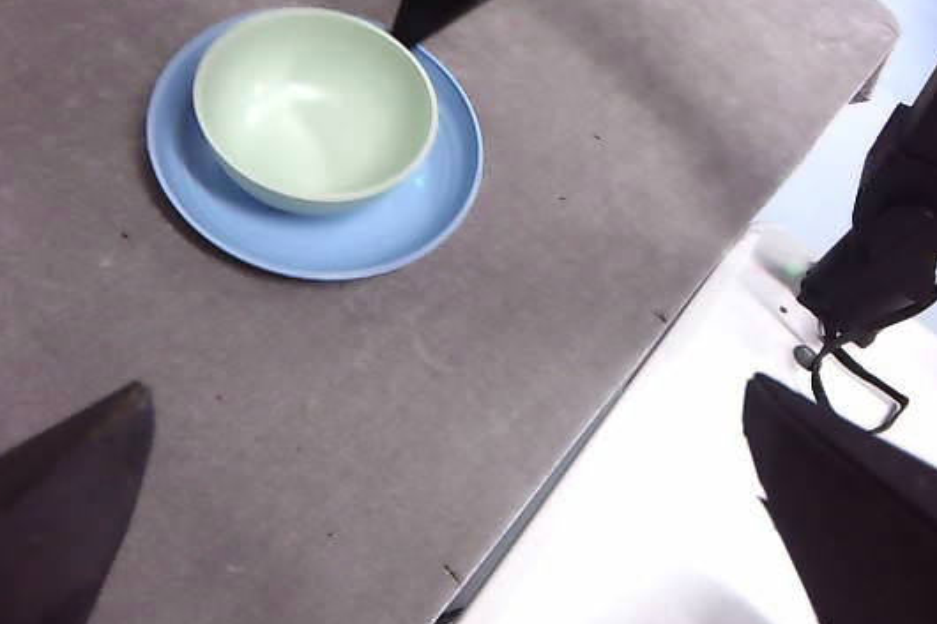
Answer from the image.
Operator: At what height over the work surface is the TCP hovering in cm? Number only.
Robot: 27.9
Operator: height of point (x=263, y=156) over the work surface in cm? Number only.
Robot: 1.6
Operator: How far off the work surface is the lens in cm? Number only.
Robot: 38.6
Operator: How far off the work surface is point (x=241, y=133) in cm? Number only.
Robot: 2.5
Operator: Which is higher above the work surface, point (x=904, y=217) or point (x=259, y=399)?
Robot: point (x=904, y=217)
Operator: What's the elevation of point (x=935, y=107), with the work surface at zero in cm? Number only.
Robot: 16.7
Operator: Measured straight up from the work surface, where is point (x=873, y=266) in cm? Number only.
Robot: 7.3
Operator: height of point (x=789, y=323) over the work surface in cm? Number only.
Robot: 0.0
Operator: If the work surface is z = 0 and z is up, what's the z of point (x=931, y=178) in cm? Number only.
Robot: 13.7
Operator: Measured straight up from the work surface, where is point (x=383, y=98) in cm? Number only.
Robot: 4.2
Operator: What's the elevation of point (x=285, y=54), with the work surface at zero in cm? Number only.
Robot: 4.8
